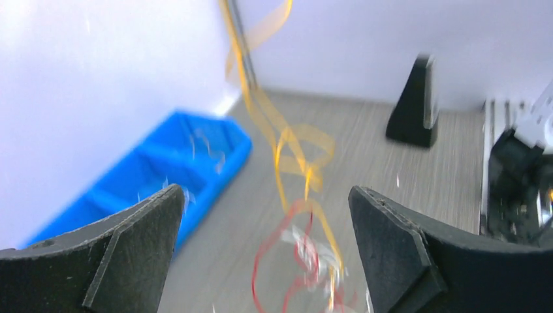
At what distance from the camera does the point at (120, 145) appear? approx. 66.4 cm
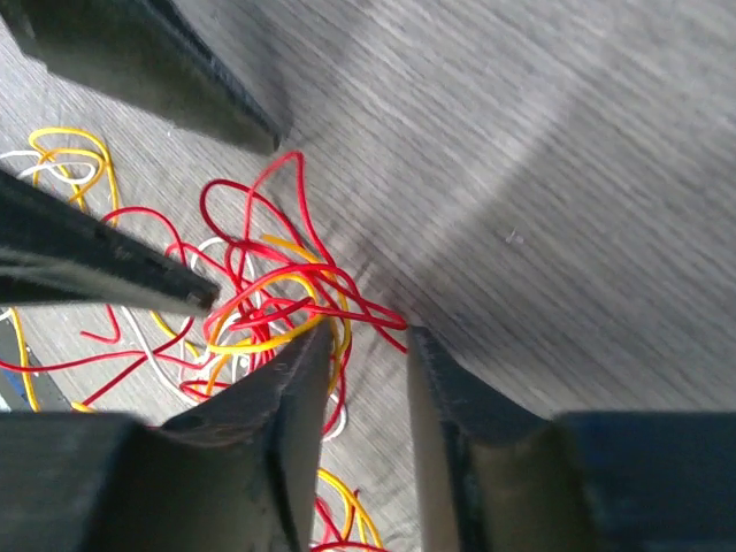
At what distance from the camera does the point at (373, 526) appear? approx. 19.4 cm
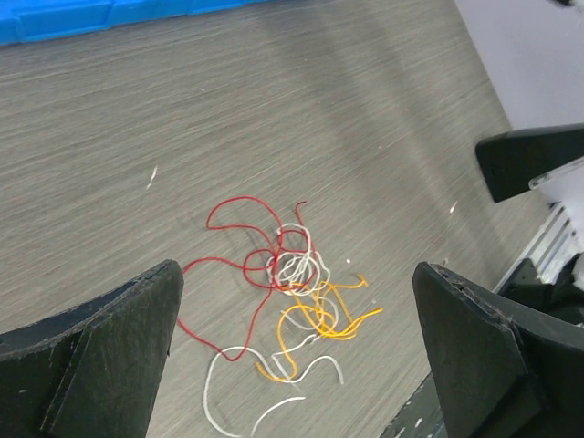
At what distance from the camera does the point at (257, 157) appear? approx. 44.1 cm
